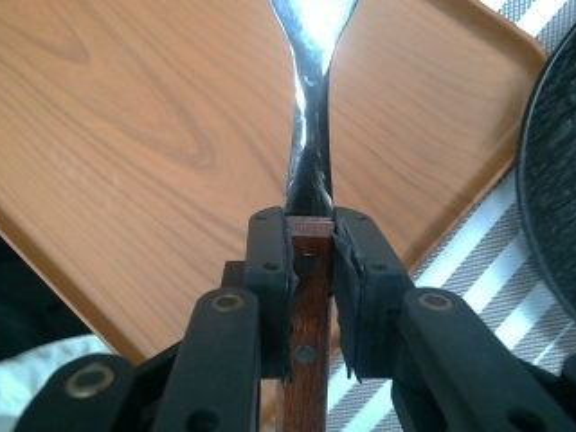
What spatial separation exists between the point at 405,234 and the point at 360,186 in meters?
0.035

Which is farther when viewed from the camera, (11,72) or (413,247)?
(11,72)

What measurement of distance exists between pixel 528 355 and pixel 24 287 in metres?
0.304

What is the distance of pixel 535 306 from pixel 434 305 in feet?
0.538

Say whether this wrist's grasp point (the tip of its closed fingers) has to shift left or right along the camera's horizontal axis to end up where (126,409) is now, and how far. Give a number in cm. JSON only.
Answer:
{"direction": "left", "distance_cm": 2.7}

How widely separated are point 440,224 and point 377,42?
0.103 meters

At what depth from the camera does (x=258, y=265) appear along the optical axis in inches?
3.07

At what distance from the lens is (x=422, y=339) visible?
6.4cm

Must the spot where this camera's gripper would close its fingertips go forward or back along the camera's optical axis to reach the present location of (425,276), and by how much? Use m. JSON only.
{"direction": "forward", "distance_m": 0.096}

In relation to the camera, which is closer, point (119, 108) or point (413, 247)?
point (413, 247)

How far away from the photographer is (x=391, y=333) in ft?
0.260

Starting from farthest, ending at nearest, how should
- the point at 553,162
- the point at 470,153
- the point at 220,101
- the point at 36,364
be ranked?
the point at 36,364 > the point at 220,101 > the point at 470,153 > the point at 553,162

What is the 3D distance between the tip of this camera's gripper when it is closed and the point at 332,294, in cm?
2.1

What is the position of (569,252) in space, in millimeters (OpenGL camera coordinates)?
(127, -17, -180)

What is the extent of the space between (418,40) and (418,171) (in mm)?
69

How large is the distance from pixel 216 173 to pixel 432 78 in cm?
12.8

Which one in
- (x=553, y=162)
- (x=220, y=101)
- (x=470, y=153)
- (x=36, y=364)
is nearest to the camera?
(x=553, y=162)

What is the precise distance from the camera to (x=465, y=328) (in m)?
0.065

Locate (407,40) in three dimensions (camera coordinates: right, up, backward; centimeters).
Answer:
(6.3, 9.3, -20.9)

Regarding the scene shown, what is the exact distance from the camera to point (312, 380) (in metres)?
0.098

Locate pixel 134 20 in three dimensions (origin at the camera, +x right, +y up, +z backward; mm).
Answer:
(-95, 121, -237)

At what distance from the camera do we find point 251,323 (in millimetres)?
65

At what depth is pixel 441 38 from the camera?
206mm

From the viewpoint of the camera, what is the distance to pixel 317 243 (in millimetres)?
96

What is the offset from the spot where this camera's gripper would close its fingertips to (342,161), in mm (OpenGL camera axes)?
(25, 36, -102)

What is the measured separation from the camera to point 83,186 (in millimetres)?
242

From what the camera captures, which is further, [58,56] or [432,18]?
[58,56]
